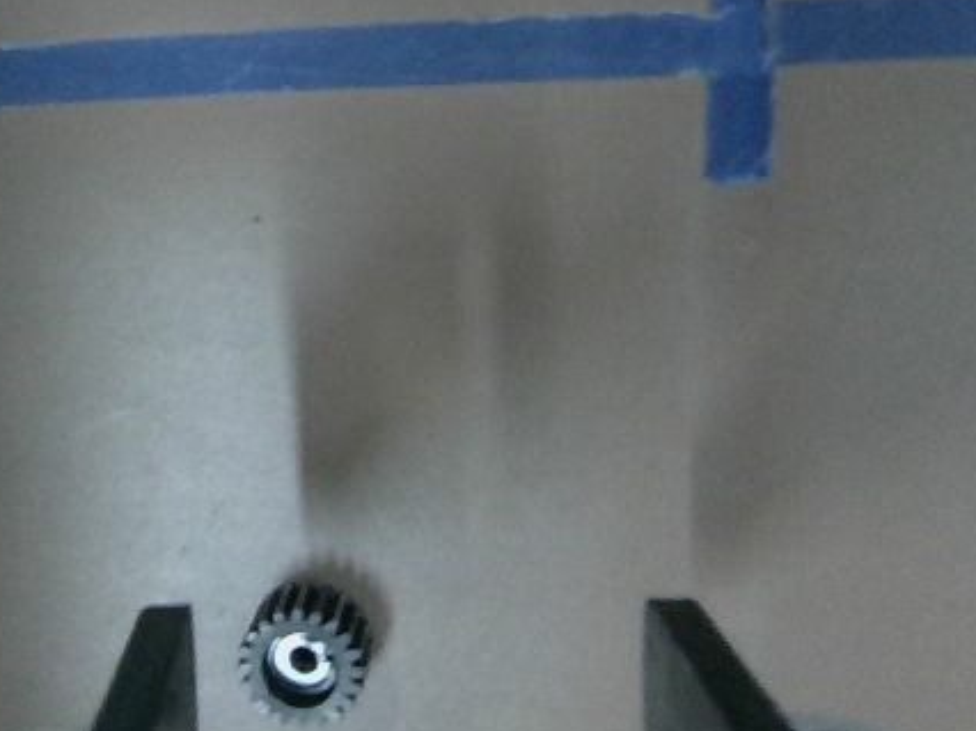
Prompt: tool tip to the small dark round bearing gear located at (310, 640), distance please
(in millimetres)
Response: ~28mm.

